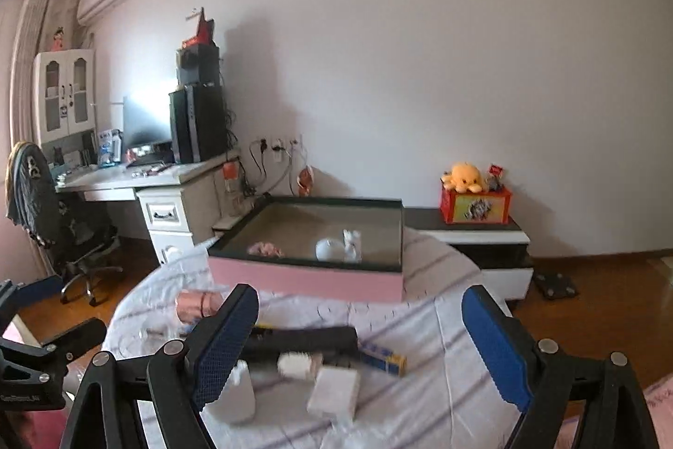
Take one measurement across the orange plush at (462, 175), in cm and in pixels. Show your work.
Real span: about 14.1 cm
Edge pixels: (462, 162), (462, 193)
Apparent span = 193 - 162 = 31 px
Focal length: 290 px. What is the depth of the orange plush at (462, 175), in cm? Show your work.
Distance from the camera = focal length * real span / apparent span = 290 * 14.1 / 31 = 131.9 cm
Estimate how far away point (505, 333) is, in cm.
7.5
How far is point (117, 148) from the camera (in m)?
1.506
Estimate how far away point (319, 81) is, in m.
1.324
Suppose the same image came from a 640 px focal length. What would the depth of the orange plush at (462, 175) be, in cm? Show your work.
Distance from the camera = focal length * real span / apparent span = 640 * 14.1 / 31 = 291.1 cm
